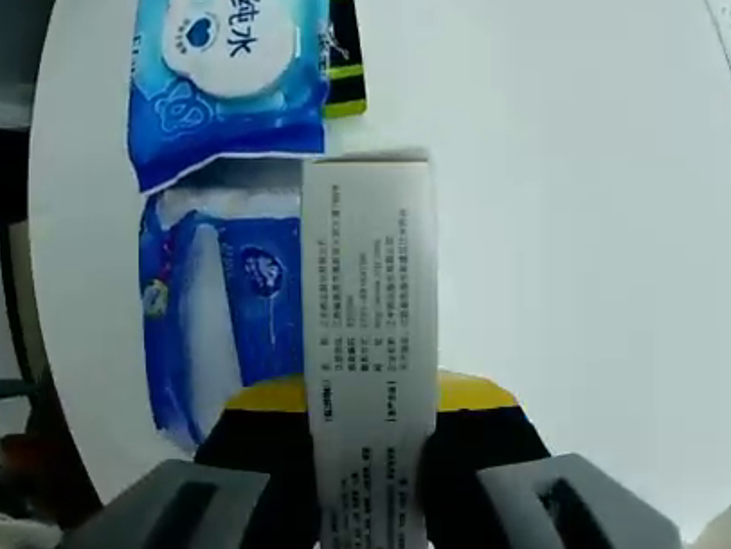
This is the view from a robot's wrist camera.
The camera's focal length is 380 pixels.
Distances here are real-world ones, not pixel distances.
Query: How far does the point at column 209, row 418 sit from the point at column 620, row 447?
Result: 25.8 cm
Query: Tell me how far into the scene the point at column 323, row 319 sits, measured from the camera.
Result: 7.9 cm
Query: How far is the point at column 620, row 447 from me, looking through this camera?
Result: 20.4 cm
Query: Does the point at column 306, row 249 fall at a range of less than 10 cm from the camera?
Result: yes
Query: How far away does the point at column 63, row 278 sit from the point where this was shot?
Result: 20.4 cm
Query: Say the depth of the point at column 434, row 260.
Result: 7.8 cm
